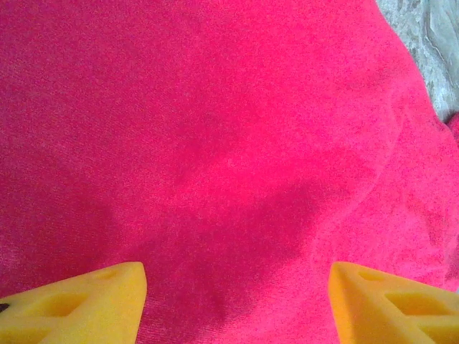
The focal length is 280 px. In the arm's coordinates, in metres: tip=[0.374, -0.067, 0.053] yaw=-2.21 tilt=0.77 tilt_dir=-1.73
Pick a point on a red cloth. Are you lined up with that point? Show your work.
Red cloth: pixel (237, 146)
Spot straight below the gripper: (187, 250)
Gap right in the picture ~ 0.027 m
Gap up in the picture ~ 0.042 m
Picture right, in the arm's axes = (cos(yaw), sin(yaw)) = (cos(-2.21), sin(-2.21)) = (-0.597, -0.803)
Picture up, in the arm's axes = (-sin(yaw), cos(yaw)) = (0.803, -0.597)
Move = gap right * picture right + gap up * picture up = 0.027 * (-0.597, -0.803) + 0.042 * (0.803, -0.597) = (0.018, -0.047) m
Goal = tip + move = (0.374, -0.067) + (0.018, -0.047) = (0.392, -0.114) m
Length of the move = sqrt(0.018**2 + (-0.047)**2) = 0.050 m
Lined up (within 0.02 m)? 0.050 >= 0.02, so no
